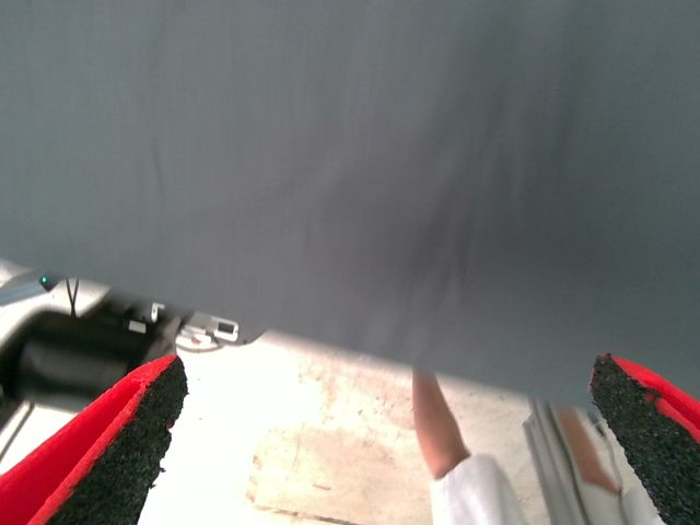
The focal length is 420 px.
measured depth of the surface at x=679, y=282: 22.7 centimetres
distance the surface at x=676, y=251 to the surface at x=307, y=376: 139.5 centimetres
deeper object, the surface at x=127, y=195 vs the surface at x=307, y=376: the surface at x=307, y=376
